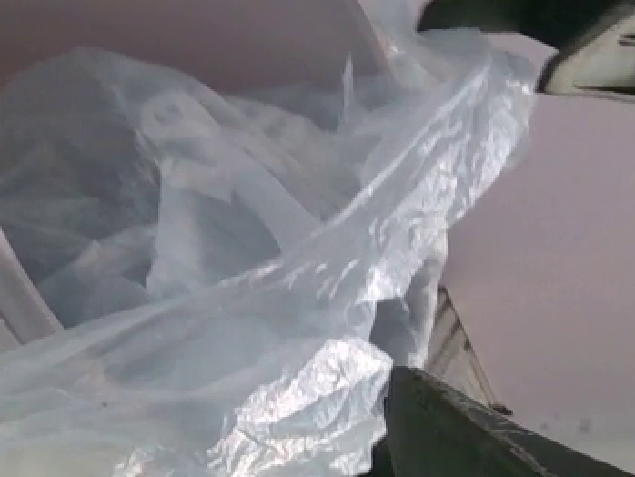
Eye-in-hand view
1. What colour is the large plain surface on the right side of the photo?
Pale pinkish grey
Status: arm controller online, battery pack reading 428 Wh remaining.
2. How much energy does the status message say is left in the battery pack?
428 Wh
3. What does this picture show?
A crumpled, see-through plastic bag fills much of the view, with dark gripper parts at the right edge and a plain pale surface behind.
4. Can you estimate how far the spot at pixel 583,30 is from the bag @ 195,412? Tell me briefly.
Estimated: 0.296 meters.
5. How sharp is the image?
It is somewhat soft and blurry, with little fine detail.
